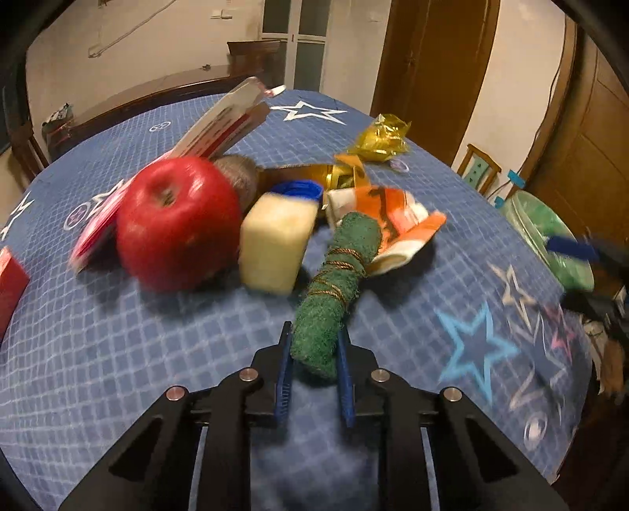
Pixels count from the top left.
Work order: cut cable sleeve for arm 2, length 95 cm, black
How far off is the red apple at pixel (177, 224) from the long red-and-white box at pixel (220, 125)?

3.0 inches

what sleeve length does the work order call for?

The work order calls for 95 cm.

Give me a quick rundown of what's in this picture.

A black two-jaw gripper reaches toward a table with a star-patterned blue cloth, holding an apple, a green fuzzy roll, a pale yellow block, and assorted wrappers and packaging, with wooden doors and chairs behind.

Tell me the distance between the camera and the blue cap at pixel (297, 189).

6.8 inches

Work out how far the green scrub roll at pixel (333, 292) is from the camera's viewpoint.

4.6 inches

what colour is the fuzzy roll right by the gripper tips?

It's dark green, with thin copper-brown bands around it.

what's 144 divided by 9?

16

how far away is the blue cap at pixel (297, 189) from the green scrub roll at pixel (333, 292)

3.6 inches

